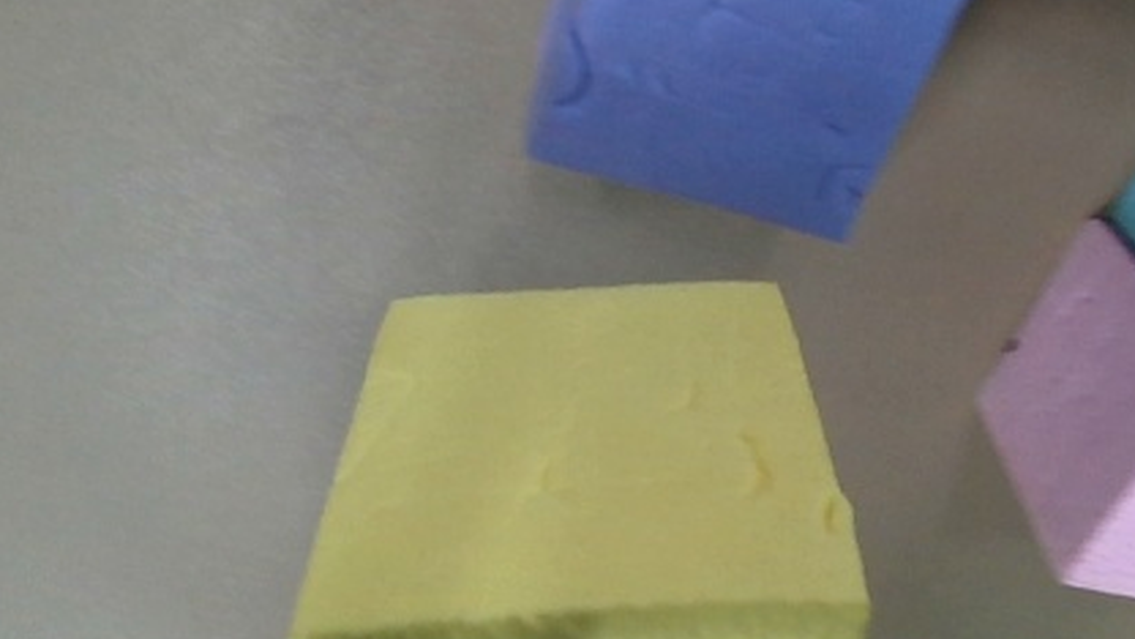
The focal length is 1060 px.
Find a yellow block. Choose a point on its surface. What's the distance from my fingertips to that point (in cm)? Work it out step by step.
Where the fingertips would meet: at (605, 626), depth ≈ 16.4 cm
Yellow block: at (579, 621), depth ≈ 10.7 cm
Ahead = object depth - fingertip depth = 10.7 - 16.4 = -5.7 cm
Right of the fingertips ≈ 0.1 cm
Down from the fingertips ≈ -2.1 cm
Distance = √(ahead² + right² + down²) = √((-5.7)² + 0.1² + (-2.1)²) = 6.1 cm
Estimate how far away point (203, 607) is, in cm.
30.9
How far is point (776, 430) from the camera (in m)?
0.132
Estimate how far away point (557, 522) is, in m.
0.118
